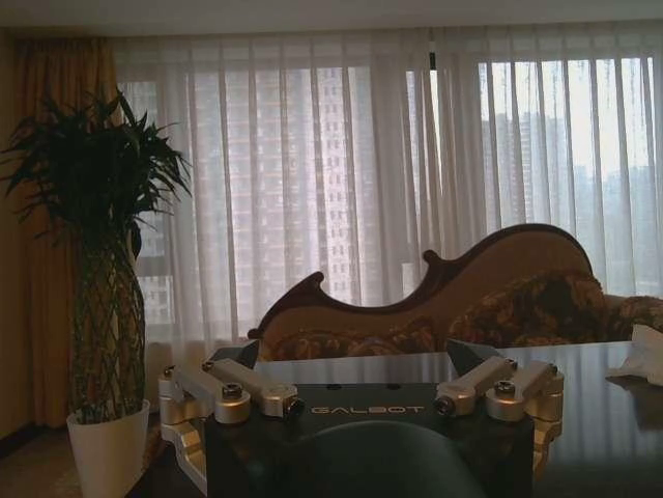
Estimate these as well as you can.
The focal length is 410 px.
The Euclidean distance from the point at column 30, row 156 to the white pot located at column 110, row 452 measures 1.26 m.
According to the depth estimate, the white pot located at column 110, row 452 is 1.67 m from the camera.
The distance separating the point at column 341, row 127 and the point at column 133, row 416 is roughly 1.92 m.
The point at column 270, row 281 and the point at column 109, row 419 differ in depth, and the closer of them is the point at column 109, row 419.
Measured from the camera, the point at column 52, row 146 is 1.65 m away.
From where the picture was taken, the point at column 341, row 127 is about 2.54 m away.
